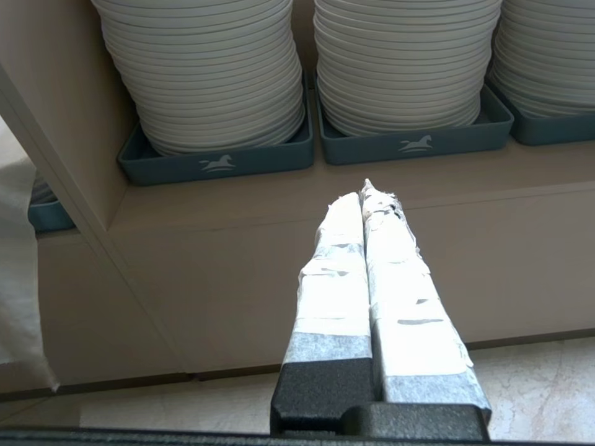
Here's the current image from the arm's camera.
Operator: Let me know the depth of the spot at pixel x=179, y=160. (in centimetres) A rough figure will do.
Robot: about 52 cm
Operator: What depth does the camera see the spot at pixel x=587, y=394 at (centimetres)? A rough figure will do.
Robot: about 62 cm
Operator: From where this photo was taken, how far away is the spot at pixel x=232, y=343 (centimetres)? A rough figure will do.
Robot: about 65 cm
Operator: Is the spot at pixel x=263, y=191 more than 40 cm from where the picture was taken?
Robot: yes
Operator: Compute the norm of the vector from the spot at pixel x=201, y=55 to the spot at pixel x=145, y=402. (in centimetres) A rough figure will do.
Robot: about 62 cm
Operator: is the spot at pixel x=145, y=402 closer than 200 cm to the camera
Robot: yes
